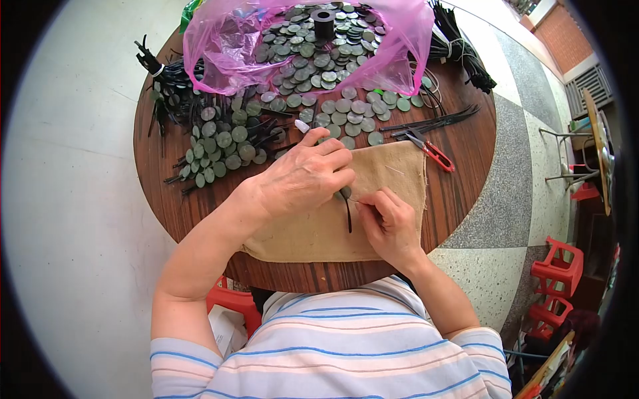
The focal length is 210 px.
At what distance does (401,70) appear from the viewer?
23.9cm

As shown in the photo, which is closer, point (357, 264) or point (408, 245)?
point (408, 245)

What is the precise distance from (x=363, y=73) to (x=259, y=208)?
0.242 metres

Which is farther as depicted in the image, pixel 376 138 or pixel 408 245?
pixel 376 138

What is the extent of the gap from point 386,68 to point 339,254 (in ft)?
0.962

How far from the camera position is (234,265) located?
32.4 cm

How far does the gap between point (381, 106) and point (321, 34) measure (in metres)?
0.188

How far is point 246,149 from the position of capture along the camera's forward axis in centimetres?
29.4

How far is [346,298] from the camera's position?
277 mm

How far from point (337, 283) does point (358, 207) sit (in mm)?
131

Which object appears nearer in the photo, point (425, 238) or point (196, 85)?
point (196, 85)

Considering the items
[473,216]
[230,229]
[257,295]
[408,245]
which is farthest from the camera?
[473,216]

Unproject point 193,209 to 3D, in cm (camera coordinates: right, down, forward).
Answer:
(-22.9, 2.5, 33.5)

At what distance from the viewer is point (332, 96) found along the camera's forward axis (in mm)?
314

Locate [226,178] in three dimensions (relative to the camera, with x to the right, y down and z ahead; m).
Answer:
(-0.152, -0.029, 0.328)

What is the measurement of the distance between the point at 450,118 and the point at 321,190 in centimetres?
27.6

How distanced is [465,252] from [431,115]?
101.1 centimetres

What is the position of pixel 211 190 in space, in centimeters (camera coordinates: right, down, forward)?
(-18.2, -0.9, 33.0)

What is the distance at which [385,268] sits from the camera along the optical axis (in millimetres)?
300

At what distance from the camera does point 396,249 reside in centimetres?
23.9

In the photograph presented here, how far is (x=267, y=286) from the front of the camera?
319mm

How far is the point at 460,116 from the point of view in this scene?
28.7cm

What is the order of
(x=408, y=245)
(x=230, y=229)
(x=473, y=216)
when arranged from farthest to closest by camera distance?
(x=473, y=216) → (x=408, y=245) → (x=230, y=229)
